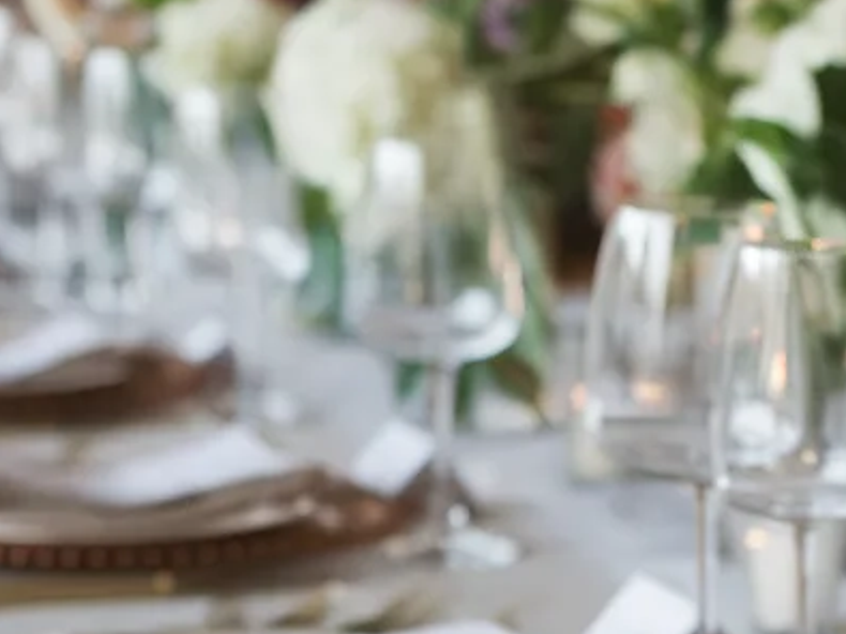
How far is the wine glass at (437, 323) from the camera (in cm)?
184.8
